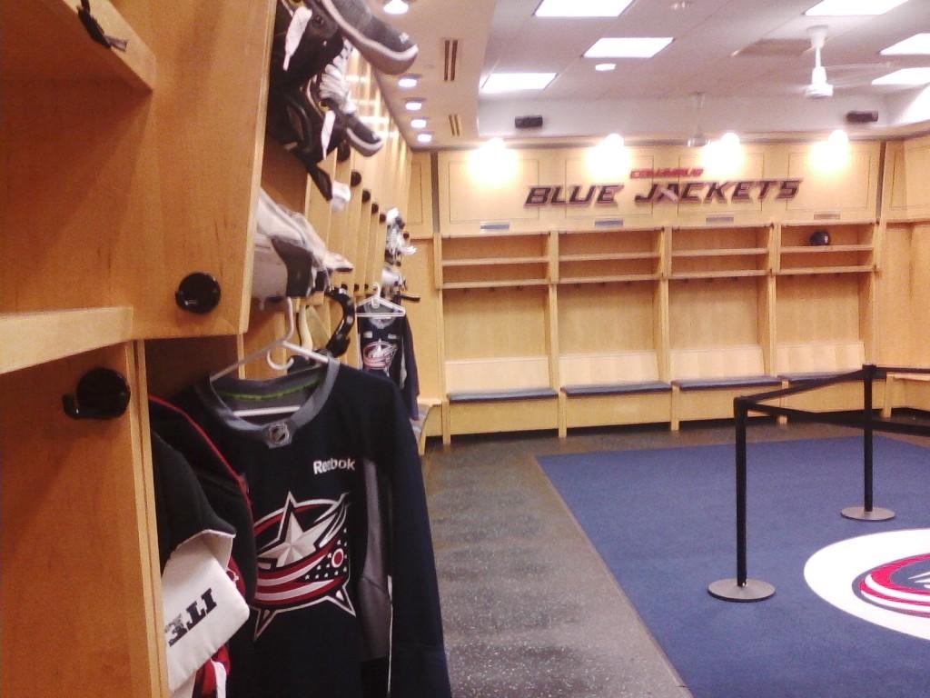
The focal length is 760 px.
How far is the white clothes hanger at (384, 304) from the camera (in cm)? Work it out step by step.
Endpoints: (355, 309), (405, 309)
Physical size ~ 26.3 cm
Size in the image = 405 - 355 = 50 px
Depth = focal length * physical size / size in the image = 760 * 26.3 / 50 = 399.8 cm
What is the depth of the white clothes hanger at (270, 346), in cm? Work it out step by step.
Endpoints: (210, 380), (327, 359)
Physical size ~ 21.4 cm
Size in the image = sqrt((327 - 210)**2 + (380 - 359)**2) = 119 px
Depth = focal length * physical size / size in the image = 760 * 21.4 / 119 = 136.7 cm
